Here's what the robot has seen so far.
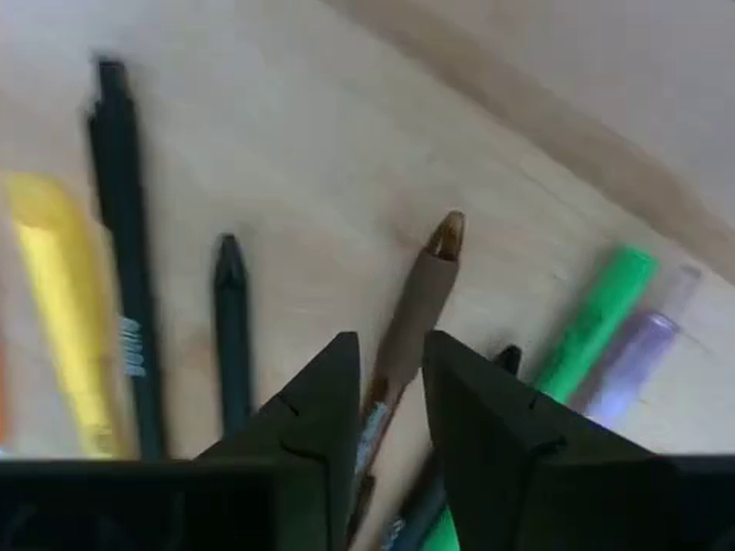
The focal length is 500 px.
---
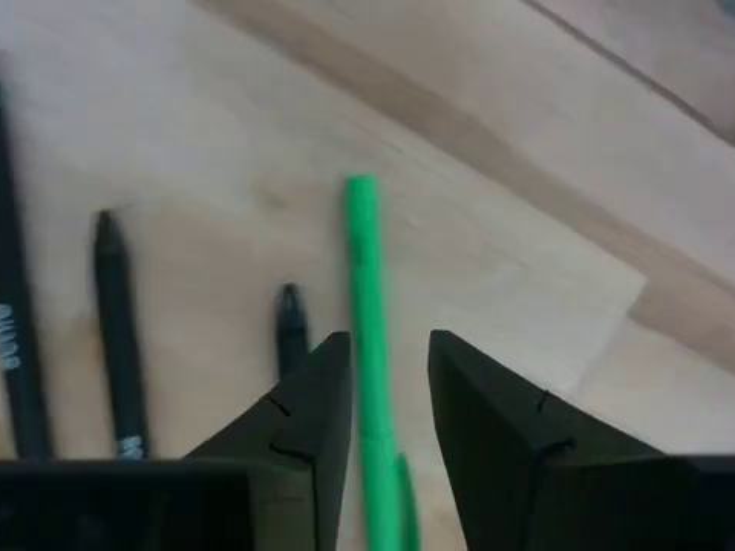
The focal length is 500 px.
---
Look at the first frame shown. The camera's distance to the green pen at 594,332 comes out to 0.121 m.
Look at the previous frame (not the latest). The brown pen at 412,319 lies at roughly 0.129 m from the camera.
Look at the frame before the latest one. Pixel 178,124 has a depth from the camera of 0.122 m.
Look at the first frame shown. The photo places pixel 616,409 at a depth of 0.132 m.
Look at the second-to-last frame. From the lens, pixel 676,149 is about 0.111 m away.
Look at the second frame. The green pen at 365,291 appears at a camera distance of 0.143 m.
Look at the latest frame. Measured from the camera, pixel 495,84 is 0.136 m away.
